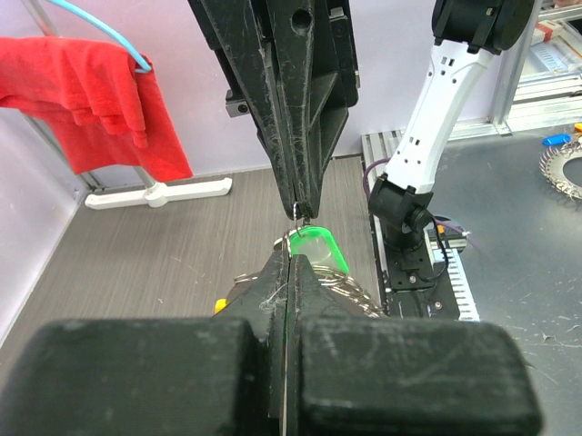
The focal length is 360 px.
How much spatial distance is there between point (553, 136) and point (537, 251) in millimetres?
287

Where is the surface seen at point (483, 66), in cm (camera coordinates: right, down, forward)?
(23.0, -18.3, 42.1)

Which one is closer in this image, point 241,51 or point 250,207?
point 241,51

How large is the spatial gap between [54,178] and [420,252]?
84.2 centimetres

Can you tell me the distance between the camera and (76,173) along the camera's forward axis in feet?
2.447

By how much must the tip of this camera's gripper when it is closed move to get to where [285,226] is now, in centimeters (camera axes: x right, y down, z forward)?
(-0.8, -0.3, 55.9)

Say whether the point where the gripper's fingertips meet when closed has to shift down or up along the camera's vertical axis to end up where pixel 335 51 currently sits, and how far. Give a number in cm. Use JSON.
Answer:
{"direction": "up", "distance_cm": 10.0}

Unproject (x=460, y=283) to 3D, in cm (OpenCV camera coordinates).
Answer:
(26.6, 10.1, 55.6)

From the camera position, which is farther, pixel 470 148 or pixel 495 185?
pixel 470 148

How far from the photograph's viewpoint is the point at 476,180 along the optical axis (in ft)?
2.244

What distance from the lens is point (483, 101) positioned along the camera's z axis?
747mm

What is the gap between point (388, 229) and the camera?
1.903 ft

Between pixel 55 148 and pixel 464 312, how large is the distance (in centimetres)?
92.2

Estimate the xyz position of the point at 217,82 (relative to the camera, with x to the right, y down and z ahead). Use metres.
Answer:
(-0.152, -0.285, 0.736)

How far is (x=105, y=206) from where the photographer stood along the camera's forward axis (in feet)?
2.800

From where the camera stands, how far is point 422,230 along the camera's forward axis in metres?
0.570

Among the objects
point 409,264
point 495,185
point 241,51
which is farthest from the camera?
point 495,185

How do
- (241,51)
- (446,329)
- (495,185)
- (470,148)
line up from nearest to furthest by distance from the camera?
1. (446,329)
2. (241,51)
3. (495,185)
4. (470,148)

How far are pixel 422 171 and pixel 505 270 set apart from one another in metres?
0.226

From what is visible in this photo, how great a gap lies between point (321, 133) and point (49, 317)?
0.731m

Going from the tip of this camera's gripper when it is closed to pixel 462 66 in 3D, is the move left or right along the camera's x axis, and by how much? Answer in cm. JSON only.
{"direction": "right", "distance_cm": 20.6}

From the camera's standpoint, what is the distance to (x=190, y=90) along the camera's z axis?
751 mm

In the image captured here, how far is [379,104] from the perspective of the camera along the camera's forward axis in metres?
0.768

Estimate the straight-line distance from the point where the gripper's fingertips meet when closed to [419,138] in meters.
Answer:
0.393

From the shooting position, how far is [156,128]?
59.6 cm

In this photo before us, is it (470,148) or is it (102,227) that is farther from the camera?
(102,227)

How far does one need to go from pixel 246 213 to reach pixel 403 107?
41.1 cm
